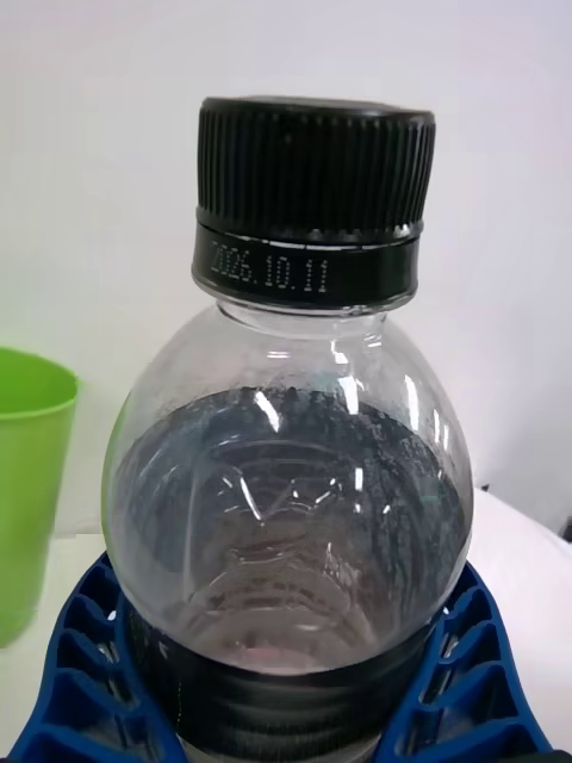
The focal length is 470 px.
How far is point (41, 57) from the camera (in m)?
0.38
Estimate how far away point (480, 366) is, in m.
0.87
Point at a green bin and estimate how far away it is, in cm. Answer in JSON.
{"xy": [24, 477], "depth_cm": 35.4}
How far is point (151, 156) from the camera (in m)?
0.45
